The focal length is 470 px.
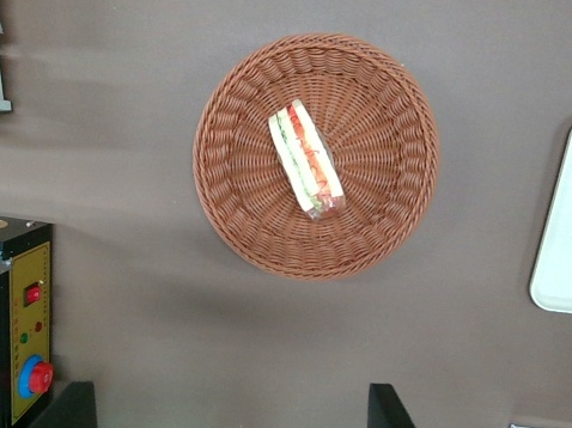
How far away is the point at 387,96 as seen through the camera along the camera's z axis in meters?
0.571

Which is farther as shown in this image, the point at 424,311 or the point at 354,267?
the point at 424,311

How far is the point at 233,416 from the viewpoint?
689 mm

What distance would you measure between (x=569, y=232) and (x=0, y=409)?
761 millimetres

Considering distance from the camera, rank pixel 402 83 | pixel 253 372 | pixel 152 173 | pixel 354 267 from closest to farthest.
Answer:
pixel 402 83 → pixel 354 267 → pixel 152 173 → pixel 253 372

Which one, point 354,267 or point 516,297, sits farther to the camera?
point 516,297

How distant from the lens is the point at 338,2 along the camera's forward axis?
0.582 meters

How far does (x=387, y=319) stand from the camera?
655 millimetres

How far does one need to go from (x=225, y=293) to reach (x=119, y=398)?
244 millimetres

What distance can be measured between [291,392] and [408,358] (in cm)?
18.0

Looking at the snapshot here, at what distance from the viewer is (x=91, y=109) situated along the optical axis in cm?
61.2

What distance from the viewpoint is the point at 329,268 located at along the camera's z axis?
59.0cm

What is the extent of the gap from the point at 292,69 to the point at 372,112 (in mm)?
112

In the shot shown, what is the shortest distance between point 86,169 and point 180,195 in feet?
0.434

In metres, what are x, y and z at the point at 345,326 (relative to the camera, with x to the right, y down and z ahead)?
(0.084, 0.162, 0.659)

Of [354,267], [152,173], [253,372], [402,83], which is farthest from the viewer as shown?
[253,372]

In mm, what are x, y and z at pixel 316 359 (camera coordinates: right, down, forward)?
(44, 213, 668)

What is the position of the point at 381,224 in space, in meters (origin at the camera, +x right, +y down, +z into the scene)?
(0.121, 0.014, 0.599)

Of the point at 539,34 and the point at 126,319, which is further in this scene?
the point at 126,319

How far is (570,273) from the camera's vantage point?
0.633 metres

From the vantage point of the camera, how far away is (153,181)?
2.059 ft

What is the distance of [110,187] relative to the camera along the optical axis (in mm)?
630

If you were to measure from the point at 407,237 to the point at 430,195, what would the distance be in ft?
0.186
